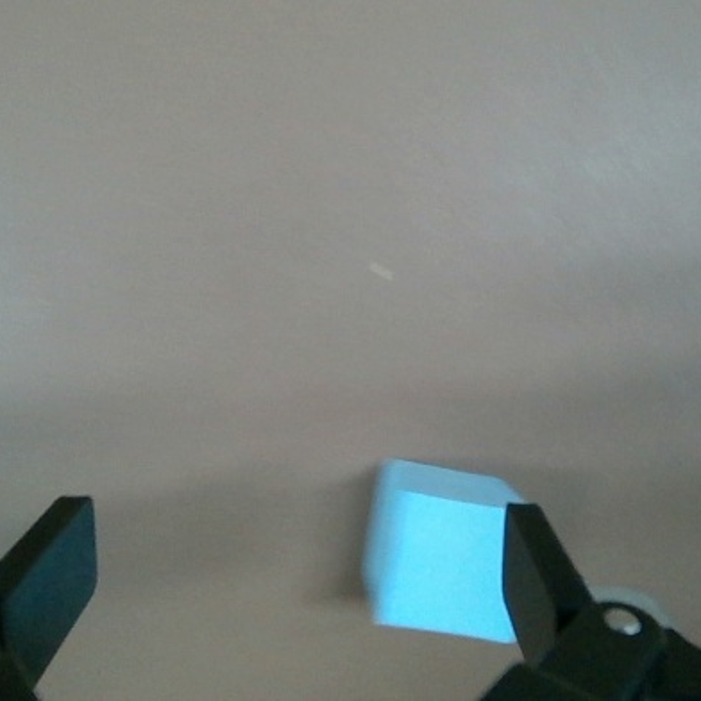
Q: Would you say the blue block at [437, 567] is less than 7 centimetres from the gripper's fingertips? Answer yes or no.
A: No
